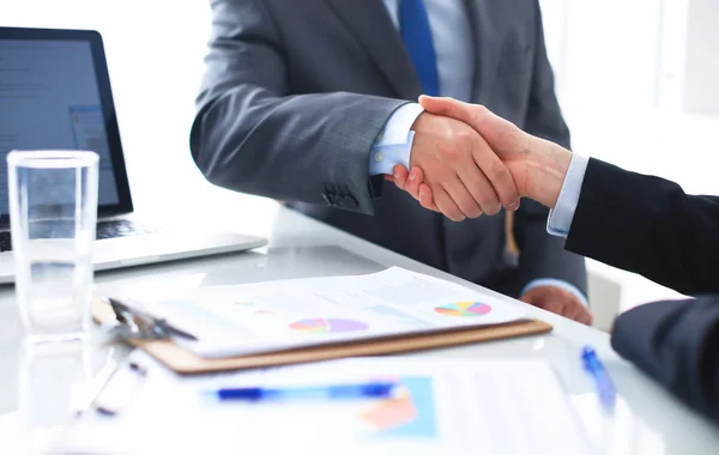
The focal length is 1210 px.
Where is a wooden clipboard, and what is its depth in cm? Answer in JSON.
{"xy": [322, 352], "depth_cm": 85.8}
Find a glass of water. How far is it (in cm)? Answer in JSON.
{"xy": [53, 240], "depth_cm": 92.5}
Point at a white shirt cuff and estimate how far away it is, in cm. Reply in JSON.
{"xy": [568, 198], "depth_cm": 117.4}
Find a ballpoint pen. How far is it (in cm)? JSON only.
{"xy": [308, 392], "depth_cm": 78.0}
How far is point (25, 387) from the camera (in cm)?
83.2
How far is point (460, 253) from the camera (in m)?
1.558
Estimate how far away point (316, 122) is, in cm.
128.7
